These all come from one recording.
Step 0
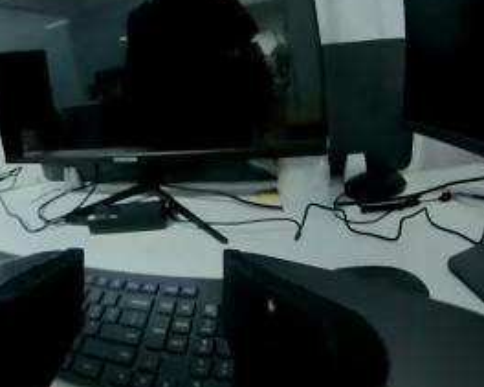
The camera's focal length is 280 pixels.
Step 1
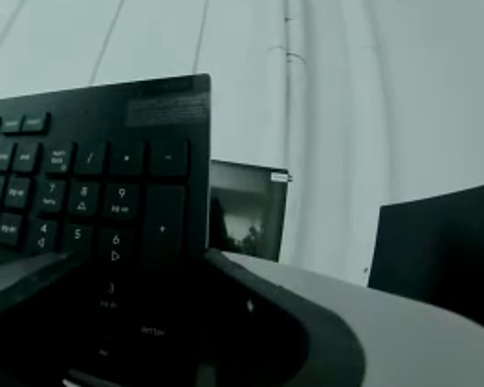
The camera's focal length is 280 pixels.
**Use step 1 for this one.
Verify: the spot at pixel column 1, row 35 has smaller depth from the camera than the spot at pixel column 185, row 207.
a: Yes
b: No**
b

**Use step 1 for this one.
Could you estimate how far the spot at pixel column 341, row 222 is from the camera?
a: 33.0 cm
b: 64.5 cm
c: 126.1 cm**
b

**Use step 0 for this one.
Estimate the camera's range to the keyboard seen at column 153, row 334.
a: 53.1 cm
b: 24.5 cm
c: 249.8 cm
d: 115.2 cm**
b

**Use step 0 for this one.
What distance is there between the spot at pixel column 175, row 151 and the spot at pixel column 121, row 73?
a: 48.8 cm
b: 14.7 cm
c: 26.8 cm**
b

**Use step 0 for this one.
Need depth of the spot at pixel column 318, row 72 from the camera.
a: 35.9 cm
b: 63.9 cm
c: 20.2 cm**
a

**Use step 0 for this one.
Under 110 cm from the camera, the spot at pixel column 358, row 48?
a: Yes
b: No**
a

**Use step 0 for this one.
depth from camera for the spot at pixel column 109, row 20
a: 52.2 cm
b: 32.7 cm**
b

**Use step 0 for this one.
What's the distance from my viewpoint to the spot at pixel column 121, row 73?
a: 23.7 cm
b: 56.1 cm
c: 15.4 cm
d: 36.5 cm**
d

